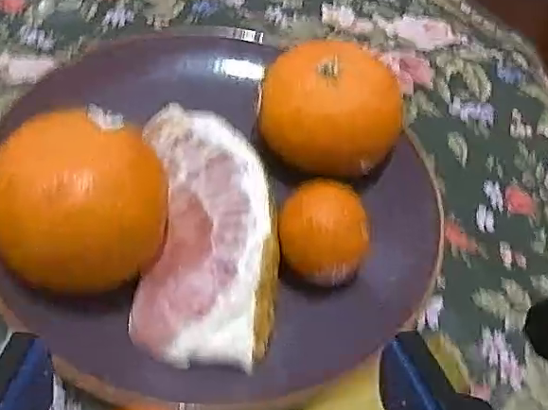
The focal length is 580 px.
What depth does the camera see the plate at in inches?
8.2 in
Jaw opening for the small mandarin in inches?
1.3 in
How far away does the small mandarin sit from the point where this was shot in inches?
8.0 in
